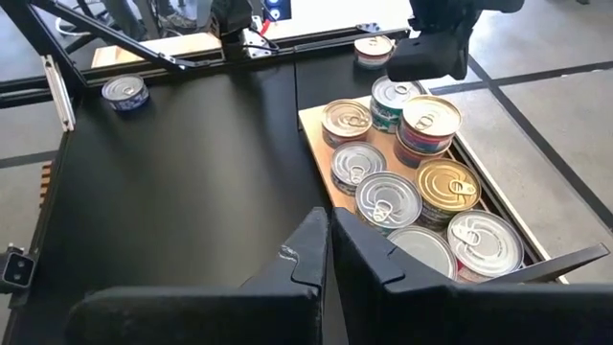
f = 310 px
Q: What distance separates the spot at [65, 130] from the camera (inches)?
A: The camera is 25.2 in from the spot at [65, 130].
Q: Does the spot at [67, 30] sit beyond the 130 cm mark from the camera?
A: yes
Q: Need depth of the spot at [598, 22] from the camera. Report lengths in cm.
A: Estimated at 226.7 cm.
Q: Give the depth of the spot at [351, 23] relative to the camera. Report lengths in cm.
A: Close to 82.3 cm.
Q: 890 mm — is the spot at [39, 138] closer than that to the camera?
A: no
